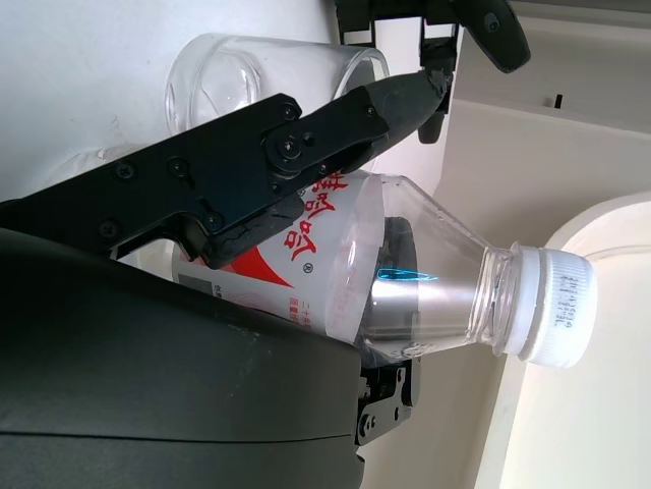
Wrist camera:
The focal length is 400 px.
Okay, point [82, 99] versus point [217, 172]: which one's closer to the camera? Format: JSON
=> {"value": "point [217, 172]"}
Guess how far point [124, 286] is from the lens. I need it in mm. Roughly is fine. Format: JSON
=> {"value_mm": 55}
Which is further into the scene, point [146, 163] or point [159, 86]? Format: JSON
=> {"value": "point [159, 86]"}
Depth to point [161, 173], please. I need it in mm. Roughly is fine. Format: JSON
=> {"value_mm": 73}
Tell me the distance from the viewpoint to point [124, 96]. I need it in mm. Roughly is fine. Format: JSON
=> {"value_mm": 151}
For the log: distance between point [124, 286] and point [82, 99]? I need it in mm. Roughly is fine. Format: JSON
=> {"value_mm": 116}
